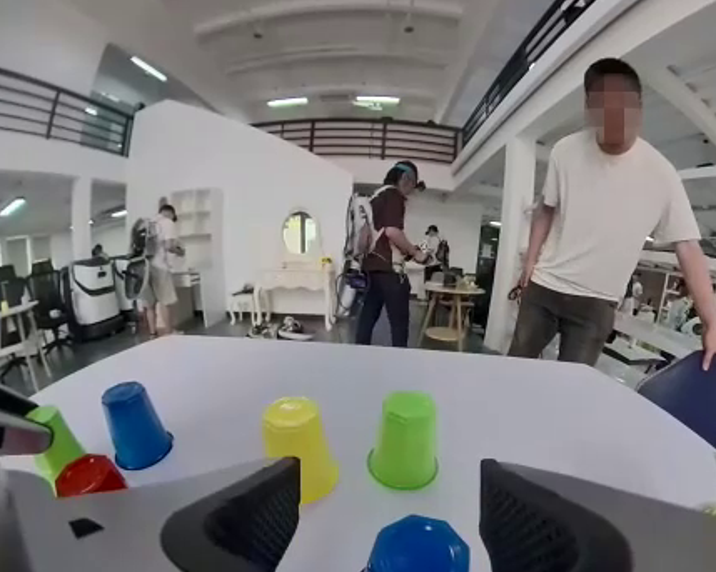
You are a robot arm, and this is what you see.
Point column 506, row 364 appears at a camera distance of 19.2in.
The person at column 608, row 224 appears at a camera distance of 27.2in.
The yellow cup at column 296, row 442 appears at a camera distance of 6.6in.
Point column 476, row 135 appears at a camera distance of 129.0in.
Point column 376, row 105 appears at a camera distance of 285.4in.
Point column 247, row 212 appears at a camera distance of 142.0in.
